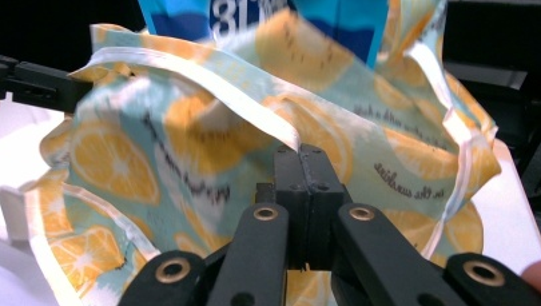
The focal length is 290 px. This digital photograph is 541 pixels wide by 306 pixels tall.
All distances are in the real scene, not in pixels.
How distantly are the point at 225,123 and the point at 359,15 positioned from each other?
0.088 metres

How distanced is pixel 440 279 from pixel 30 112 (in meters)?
0.611

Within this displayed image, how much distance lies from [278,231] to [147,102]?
4.37 inches

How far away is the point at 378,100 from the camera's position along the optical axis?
0.501ft

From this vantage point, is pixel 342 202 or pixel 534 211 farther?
pixel 534 211

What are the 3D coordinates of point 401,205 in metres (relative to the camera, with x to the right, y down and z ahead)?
(0.060, 0.024, 0.133)

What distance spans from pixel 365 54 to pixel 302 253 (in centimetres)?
11.1

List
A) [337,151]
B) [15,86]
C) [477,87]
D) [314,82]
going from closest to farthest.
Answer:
[337,151]
[314,82]
[15,86]
[477,87]

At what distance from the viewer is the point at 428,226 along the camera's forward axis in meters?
0.136

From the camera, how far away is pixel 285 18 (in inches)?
5.57

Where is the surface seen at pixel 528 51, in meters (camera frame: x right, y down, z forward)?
(0.628, -0.247, 0.697)

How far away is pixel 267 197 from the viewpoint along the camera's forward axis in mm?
93

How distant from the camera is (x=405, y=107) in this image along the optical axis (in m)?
0.153

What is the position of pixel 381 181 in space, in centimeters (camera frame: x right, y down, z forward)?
(4.9, 1.2, 12.9)

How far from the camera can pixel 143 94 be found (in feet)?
0.477

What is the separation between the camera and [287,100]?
124 mm

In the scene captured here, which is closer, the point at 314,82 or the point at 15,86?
the point at 314,82

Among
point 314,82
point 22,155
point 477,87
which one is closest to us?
point 314,82

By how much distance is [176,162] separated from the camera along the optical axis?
0.148 metres

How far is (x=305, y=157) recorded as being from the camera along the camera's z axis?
9.9 cm

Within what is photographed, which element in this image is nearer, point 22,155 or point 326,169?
point 326,169

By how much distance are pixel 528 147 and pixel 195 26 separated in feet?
3.274
